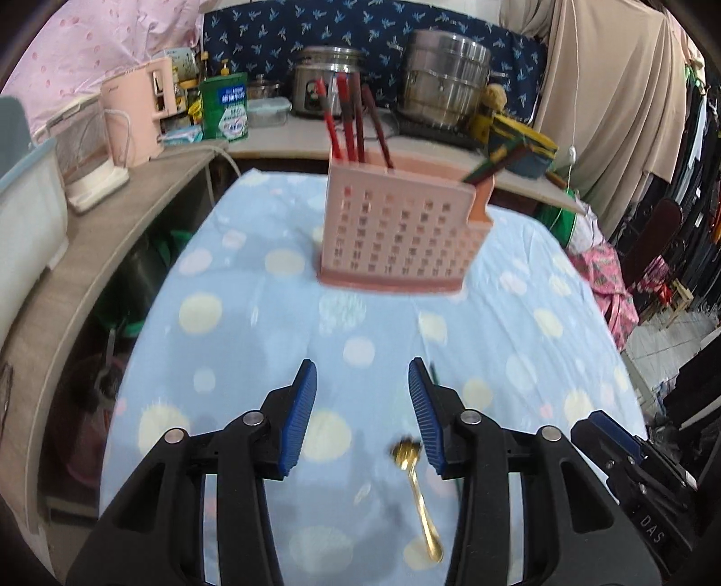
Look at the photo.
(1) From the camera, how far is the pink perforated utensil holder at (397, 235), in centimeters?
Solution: 26.8
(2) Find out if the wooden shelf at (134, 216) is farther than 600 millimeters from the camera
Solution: Nope.
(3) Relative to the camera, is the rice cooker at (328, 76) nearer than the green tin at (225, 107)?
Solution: Nope.
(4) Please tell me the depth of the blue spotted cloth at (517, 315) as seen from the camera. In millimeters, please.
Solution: 328
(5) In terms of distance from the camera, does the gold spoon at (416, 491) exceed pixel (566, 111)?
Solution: Nope.
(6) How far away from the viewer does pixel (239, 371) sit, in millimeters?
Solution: 232
